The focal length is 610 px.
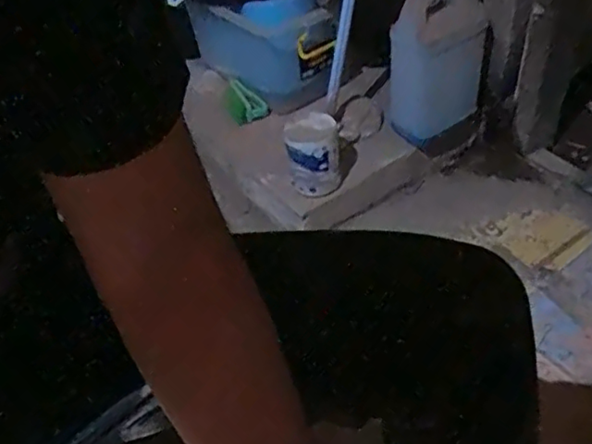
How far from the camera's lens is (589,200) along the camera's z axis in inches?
50.19

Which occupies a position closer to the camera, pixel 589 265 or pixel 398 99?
pixel 589 265

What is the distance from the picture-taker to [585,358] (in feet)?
3.418

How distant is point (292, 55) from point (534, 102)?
0.526m

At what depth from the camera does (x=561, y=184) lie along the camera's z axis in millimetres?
1304

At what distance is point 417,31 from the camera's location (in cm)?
124.1

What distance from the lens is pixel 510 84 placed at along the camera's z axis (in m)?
1.219

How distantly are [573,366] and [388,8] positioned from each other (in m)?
0.774

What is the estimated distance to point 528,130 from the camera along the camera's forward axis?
1.290 m

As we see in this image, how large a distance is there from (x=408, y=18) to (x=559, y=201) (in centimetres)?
49.2

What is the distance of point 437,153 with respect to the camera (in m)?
1.308

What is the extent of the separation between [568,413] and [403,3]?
812 mm

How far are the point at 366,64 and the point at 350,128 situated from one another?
145 mm

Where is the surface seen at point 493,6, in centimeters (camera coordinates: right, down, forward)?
(37.5, -40.8, 116.0)

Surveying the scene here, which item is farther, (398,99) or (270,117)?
(270,117)

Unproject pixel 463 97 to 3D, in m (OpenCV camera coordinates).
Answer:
(0.348, -0.258, 1.265)

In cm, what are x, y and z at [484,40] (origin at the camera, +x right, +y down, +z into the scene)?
(37.0, -35.7, 120.1)

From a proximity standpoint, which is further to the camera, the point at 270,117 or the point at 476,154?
the point at 270,117

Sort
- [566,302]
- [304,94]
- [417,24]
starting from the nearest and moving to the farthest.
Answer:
[566,302]
[417,24]
[304,94]

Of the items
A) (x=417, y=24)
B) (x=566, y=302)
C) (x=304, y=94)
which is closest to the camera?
(x=566, y=302)

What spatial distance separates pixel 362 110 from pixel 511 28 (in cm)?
34.3

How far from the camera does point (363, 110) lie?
1338 millimetres

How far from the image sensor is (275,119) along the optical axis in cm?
144.1
